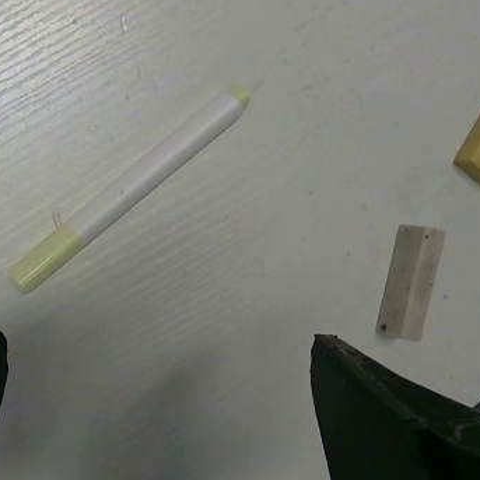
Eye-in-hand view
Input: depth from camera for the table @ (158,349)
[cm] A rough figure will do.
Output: Approximately 25 cm.
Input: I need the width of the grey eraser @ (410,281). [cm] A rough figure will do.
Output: Just about 2 cm.
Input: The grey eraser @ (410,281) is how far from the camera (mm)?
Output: The grey eraser @ (410,281) sits about 257 mm away.
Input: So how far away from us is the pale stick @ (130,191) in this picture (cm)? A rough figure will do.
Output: It's roughly 23 cm from the lens.
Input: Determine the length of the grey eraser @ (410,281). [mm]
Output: That's around 54 mm.
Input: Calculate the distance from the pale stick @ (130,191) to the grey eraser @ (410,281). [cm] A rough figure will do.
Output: Straight line: 14 cm.
